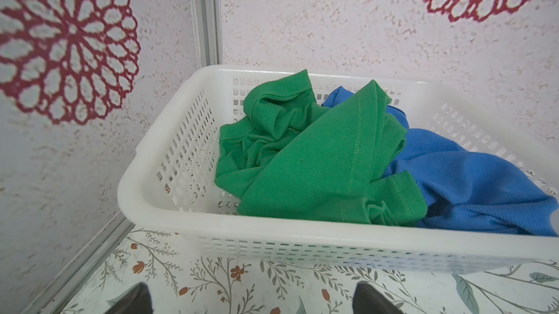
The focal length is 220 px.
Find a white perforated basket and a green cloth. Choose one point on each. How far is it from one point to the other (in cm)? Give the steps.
White perforated basket: pixel (170, 197), depth ≈ 18.6 cm
Green cloth: pixel (304, 160), depth ≈ 20.8 cm
Gap in the image plane ≈ 12.5 cm
Depth gap = 20.8 - 18.6 = 2.2 cm
Total distance = √(gap in the image plane² + depth gap²) = √(12.5² + 2.2²) = 12.7 cm
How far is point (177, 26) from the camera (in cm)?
35.2
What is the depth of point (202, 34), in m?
0.402
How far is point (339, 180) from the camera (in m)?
0.203
